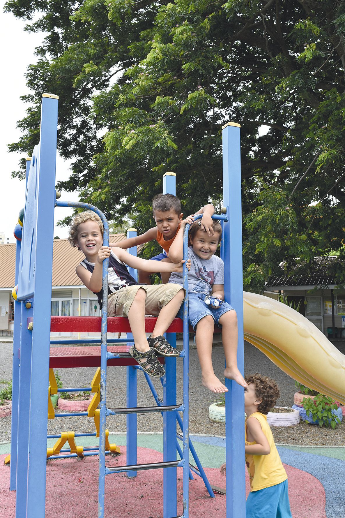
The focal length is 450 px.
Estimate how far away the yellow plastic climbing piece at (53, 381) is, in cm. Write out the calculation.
Edge pixels: (52, 368), (53, 394)
Real size ~ 25.3 cm
Apparent size = sqrt((53 - 52)**2 + (394 - 368)**2) = 26 px
Depth = focal length * real size / apparent size = 450 * 25.3 / 26 = 437.9 cm
